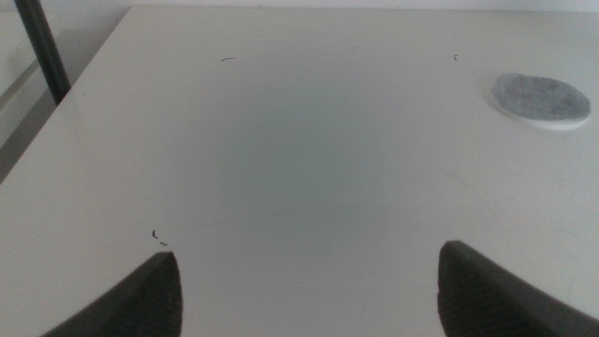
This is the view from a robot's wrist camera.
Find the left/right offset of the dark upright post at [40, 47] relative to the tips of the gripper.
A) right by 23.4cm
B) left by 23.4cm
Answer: B)
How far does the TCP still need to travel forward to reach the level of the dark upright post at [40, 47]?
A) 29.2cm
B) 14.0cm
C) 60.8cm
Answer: A)
